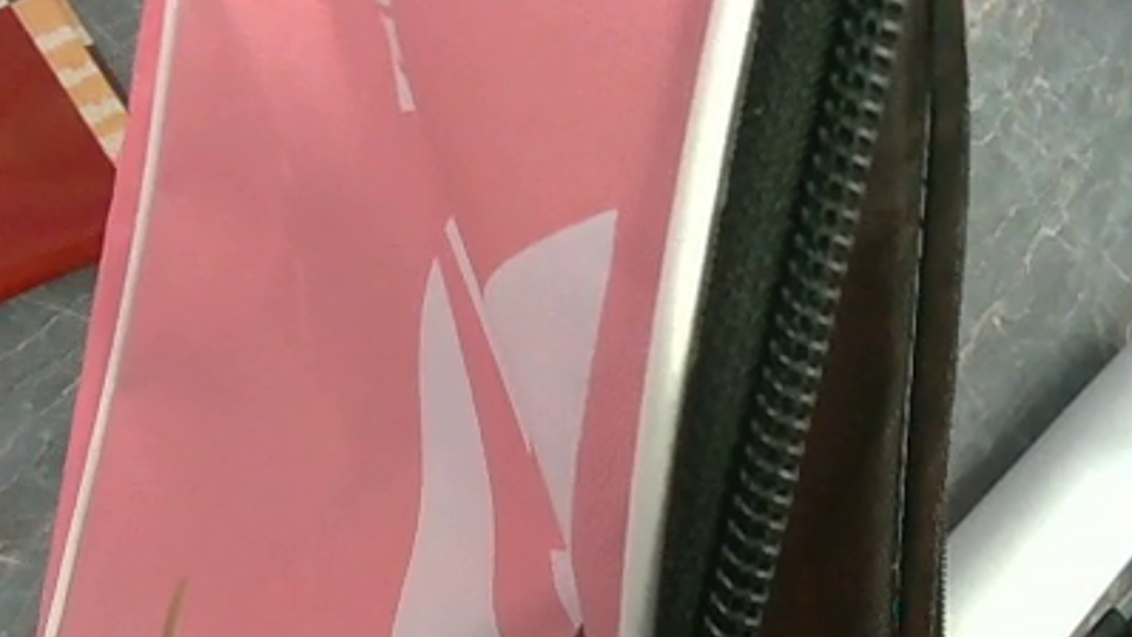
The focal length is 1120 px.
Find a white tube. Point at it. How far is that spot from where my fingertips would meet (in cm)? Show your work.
Where the fingertips would meet: pixel (666, 584), depth ≈ 14.9 cm
White tube: pixel (1039, 555), depth ≈ 45.8 cm
Ahead = object depth − fingertip depth = 45.8 − 14.9 = 30.9 cm
Right of the fingertips ≈ 15.0 cm
Down from the fingertips ≈ 2.7 cm
Total distance = √(ahead² + right² + down²) = √(30.9² + 15.0² + 2.7²) = 34.5 cm
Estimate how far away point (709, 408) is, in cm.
8.1
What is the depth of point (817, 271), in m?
0.079
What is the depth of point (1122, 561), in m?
0.480
